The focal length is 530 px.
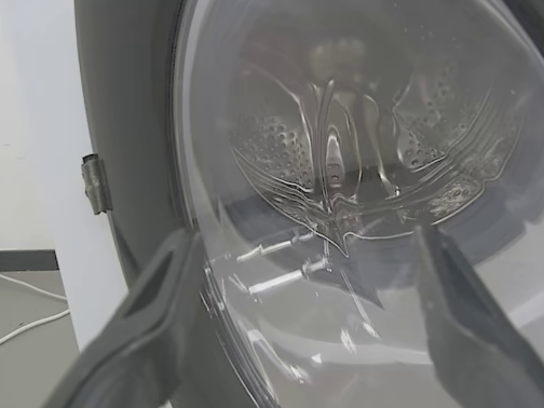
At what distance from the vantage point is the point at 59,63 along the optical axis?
1.385ft

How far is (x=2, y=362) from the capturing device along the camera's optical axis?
0.944 meters

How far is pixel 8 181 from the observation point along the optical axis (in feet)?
3.657

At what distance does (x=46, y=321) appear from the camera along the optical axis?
104.2 centimetres

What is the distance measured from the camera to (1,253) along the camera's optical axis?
119.1cm

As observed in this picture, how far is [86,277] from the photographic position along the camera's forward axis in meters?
0.506

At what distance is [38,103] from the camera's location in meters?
0.439

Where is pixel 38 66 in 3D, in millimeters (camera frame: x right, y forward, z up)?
(-180, 426, 107)

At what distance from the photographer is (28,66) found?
1.400ft

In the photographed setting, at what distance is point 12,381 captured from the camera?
90.1cm
